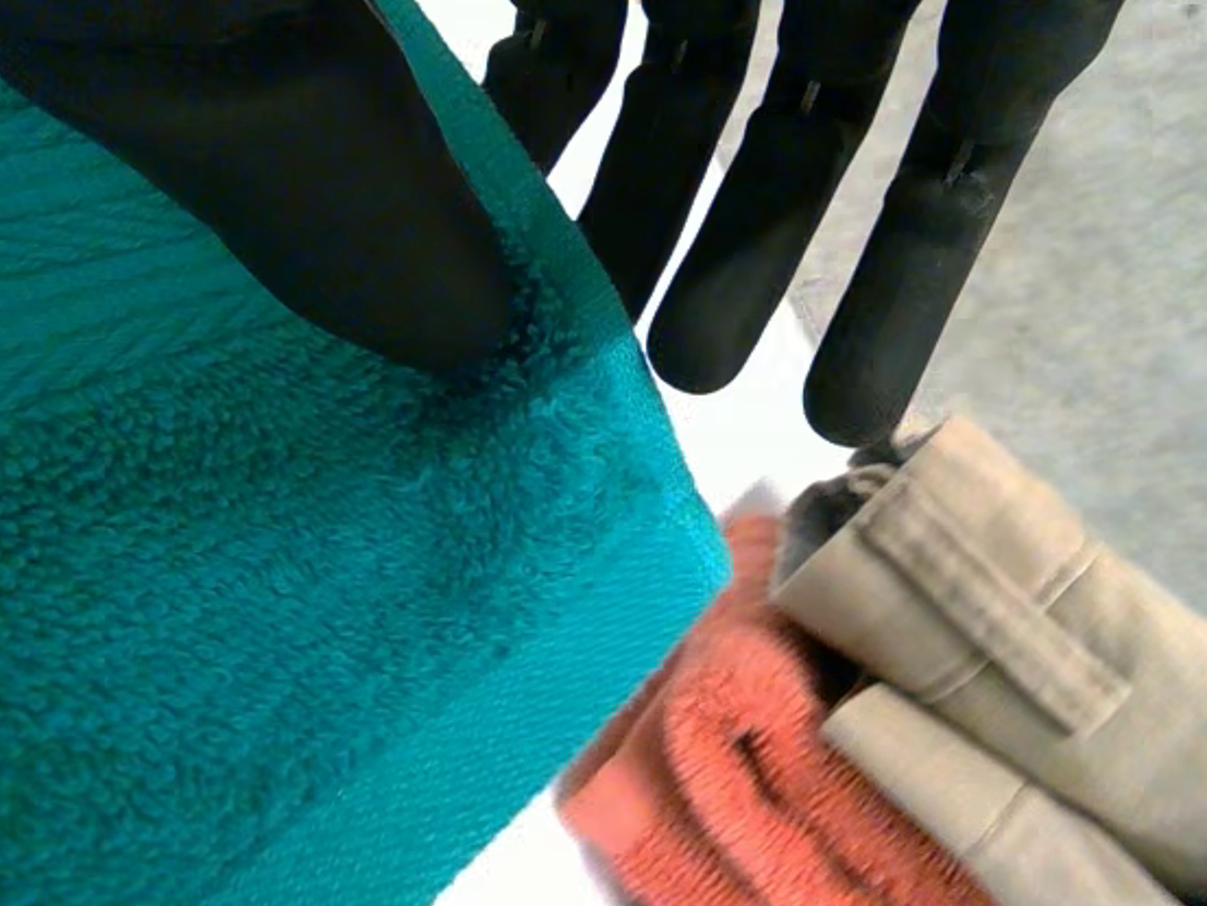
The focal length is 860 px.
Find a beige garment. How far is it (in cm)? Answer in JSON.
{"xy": [965, 586], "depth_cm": 16.3}
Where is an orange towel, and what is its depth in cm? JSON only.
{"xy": [741, 832], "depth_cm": 17.4}
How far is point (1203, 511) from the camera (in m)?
0.520
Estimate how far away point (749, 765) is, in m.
0.178
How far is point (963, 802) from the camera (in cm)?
15.5
